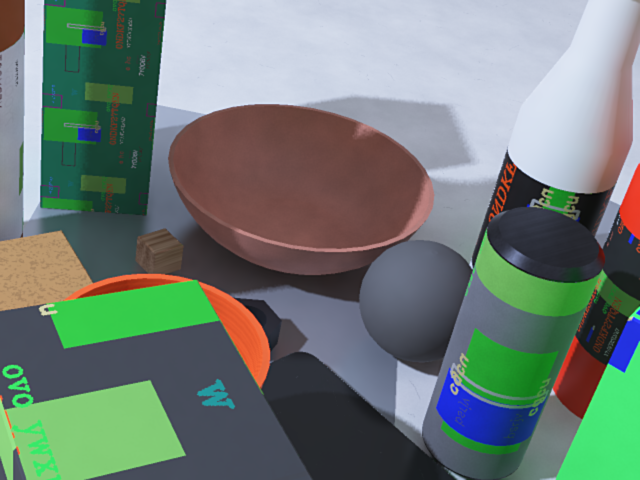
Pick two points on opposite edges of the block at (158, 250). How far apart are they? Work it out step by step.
Physical span ≈ 2.7 cm
Endpoints: (136, 249), (182, 252)
Span in pixels = √((182 - 136)² + (252 - 249)²) = 46 px
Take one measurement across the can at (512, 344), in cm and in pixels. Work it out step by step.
Physical span ≈ 5.1 cm
Endpoints: (455, 325), (563, 362)
Span in pixels = √((563 - 455)² + (362 - 325)²) = 114 px
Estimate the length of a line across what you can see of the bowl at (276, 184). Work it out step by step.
Physical span ≈ 15.7 cm
Endpoints: (168, 161), (427, 218)
Span in pixels = √((427 - 168)² + (218 - 161)²) = 265 px
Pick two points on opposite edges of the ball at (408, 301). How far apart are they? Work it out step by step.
Physical span ≈ 6.4 cm
Endpoints: (391, 354), (428, 241)
Span in pixels = √((428 - 391)² + (354 - 241)²) = 119 px
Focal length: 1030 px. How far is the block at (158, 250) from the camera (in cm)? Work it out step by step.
Distance = focal length × physical span / span in pixels = 1030 × 2.7 / 46 = 60.5 cm
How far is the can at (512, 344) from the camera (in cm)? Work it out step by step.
Distance = focal length × physical span / span in pixels = 1030 × 5.1 / 114 = 46.1 cm
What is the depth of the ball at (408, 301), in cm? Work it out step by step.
Distance = focal length × physical span / span in pixels = 1030 × 6.4 / 119 = 55.4 cm
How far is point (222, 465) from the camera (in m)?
0.265
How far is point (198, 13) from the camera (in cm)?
89.6
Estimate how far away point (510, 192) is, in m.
0.544
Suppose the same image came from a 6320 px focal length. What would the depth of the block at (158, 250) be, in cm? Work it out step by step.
Distance = focal length × physical span / span in pixels = 6320 × 2.7 / 46 = 371.0 cm
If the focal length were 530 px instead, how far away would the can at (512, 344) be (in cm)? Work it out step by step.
Distance = focal length × physical span / span in pixels = 530 × 5.1 / 114 = 23.7 cm
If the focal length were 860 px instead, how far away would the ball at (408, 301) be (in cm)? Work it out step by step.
Distance = focal length × physical span / span in pixels = 860 × 6.4 / 119 = 46.3 cm
